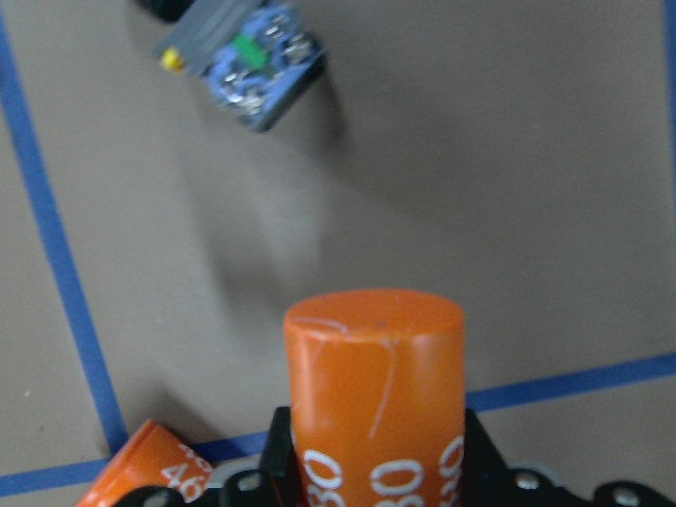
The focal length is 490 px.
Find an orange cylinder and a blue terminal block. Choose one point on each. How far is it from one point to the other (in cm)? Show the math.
Orange cylinder: pixel (374, 354), depth ≈ 11.3 cm
Blue terminal block: pixel (257, 60), depth ≈ 15.1 cm
Gap in the image plane ≈ 9.0 cm
Depth gap = 15.1 − 11.3 = 3.8 cm
Total distance = √(gap in the image plane² + depth gap²) = √(9.0² + 3.8²) = 9.8 cm
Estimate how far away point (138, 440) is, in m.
0.178
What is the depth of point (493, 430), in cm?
20.1
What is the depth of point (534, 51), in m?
0.174
